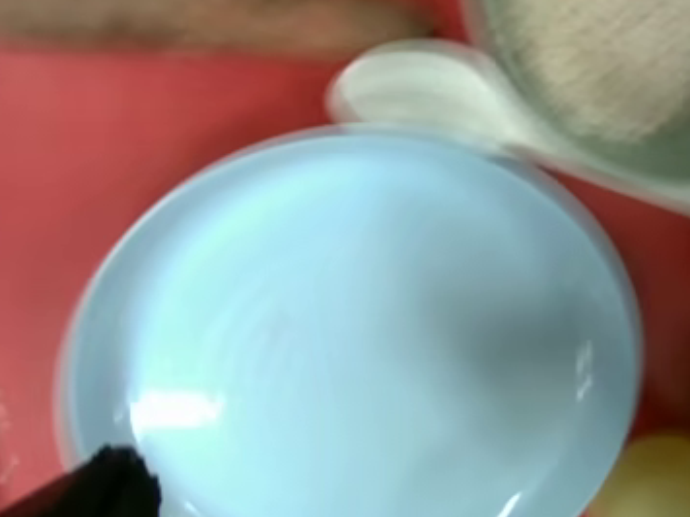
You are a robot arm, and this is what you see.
How far is the surface at column 634, row 420 from where the picture was taken? Answer in inches. No need to be exact.
=> about 9 in
what is the distance from camera to the surface at column 276, row 465 minus the distance to the surface at column 67, row 55
Answer in inches. No need to be exact.
=> about 2 in
Estimate the distance between the camera and the surface at column 337, row 32. Answer in inches. No need to be exact.
=> about 7 in
The surface at column 634, row 420 from the surface at column 453, row 76, distance? Answer in inches. No need to be exact.
=> about 6 in
